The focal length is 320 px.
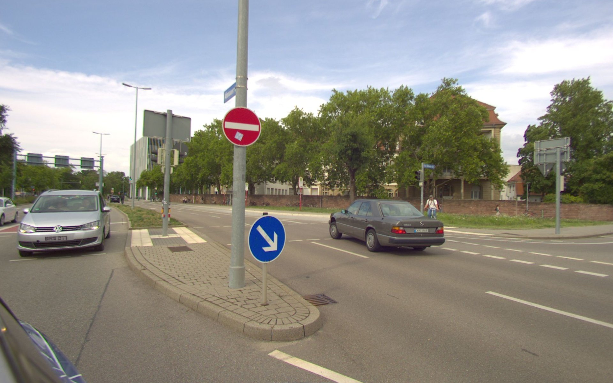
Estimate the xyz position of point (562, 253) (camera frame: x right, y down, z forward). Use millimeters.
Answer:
(7237, 1714, 8835)

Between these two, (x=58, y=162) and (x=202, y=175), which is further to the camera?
(x=202, y=175)

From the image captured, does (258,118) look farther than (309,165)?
No

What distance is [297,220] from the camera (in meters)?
20.9

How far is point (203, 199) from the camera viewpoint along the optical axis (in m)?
73.8

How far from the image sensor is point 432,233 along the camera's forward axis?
24.4 feet

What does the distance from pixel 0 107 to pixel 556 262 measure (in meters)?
75.6

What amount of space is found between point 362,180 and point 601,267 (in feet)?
133

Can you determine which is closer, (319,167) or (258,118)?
(258,118)

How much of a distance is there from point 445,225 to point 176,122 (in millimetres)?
10034

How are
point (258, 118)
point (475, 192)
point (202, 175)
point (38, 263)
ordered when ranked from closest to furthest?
point (258, 118)
point (38, 263)
point (475, 192)
point (202, 175)

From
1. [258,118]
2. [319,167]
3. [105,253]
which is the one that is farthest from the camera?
[319,167]

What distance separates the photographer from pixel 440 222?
7588mm

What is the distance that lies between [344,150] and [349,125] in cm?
237

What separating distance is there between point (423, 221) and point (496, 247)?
403 cm

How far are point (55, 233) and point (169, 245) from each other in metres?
2.76

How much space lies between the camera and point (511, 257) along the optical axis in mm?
8198

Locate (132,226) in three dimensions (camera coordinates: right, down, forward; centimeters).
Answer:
(-760, 158, 1431)

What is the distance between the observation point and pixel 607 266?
23.1 ft

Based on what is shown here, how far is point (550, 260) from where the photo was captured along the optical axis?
769 centimetres

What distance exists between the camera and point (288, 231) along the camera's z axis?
13.7 metres

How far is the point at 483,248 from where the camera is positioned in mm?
9513

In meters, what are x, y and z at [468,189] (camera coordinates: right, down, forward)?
(29.41, -0.15, 56.30)
